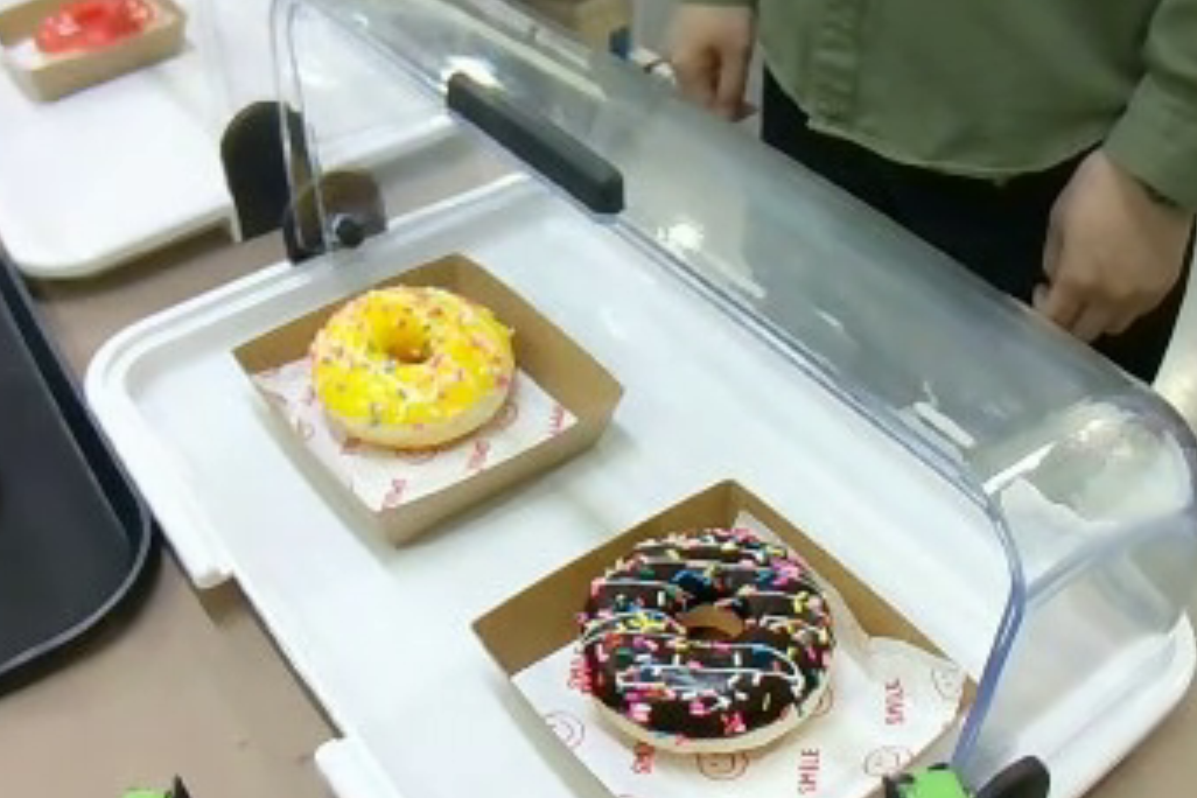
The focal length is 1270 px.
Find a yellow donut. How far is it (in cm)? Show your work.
Position in the image: (414, 365)
Edges: (313, 367), (512, 367)
Size in the image = 512 - 313 = 199 px
Physical size ≈ 9.2 cm
Depth = focal length · physical size / size in the image = 1270 · 9.2 / 199 = 58.7 cm
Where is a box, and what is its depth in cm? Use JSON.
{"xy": [544, 355], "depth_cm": 59.3}
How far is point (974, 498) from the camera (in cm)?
32.1
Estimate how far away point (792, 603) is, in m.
0.454
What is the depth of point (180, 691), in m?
0.475
